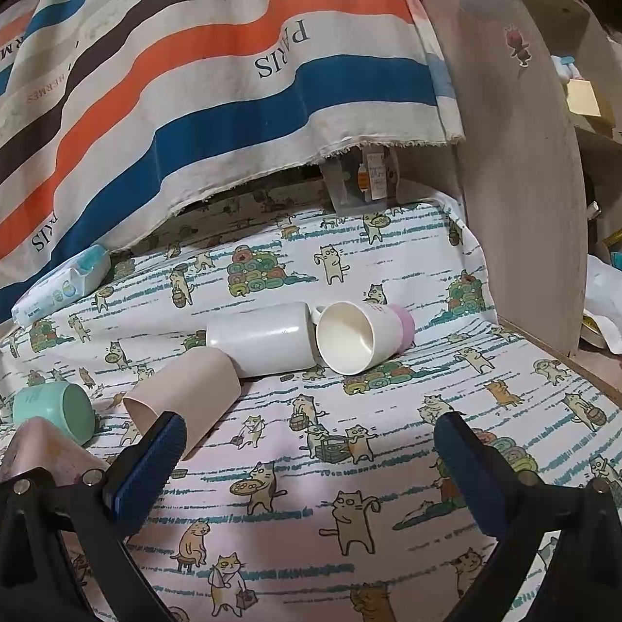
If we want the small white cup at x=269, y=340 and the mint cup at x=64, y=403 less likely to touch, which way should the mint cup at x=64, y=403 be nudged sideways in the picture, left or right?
left

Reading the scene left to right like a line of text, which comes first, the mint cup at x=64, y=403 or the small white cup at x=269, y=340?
the mint cup

